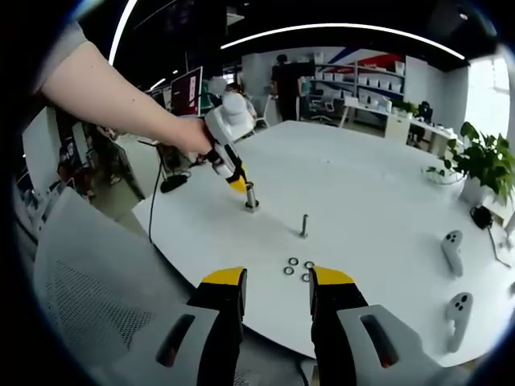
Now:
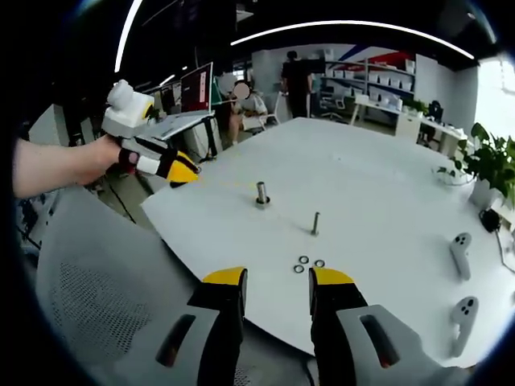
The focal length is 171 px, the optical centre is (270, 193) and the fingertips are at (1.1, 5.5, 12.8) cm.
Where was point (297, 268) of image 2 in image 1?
[287, 270]
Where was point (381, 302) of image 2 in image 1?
[380, 302]
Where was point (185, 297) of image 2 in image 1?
[178, 303]
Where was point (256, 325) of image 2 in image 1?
[250, 328]
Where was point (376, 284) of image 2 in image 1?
[370, 281]
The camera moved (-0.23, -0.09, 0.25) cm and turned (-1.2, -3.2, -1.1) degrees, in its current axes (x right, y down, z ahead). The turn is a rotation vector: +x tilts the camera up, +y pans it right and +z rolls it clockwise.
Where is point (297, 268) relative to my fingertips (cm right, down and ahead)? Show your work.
Same point in image 1: (287, 270)
Lens distortion: small
Without the rotation = (287, 270) rotated by (1.2, 3.2, 1.1) degrees = (295, 267)
Parallax in x = 295 - 297 = -2 px, too small to triangulate
Depth by eye ≈ 27.3 cm
Right of the camera ≈ 4.7 cm
Down from the camera ≈ 13.0 cm
From the fingertips = (right, down, depth) - fingertips = (4.7, 13.0, 27.3) - (1.1, 5.5, 12.8) = (3.6, 7.5, 14.5) cm
Is that point where the fingertips would close? no
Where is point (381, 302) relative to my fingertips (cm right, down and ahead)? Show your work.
Same point in image 1: (380, 302)
Lens distortion: too large to triangulate
Depth by eye ≈ 19.1 cm
Right of the camera ≈ 18.3 cm
Down from the camera ≈ 17.9 cm
From the fingertips = (right, down, depth) - fingertips = (18.3, 17.9, 19.1) - (1.1, 5.5, 12.8) = (17.2, 12.4, 6.3) cm
Is that point where the fingertips would close? no
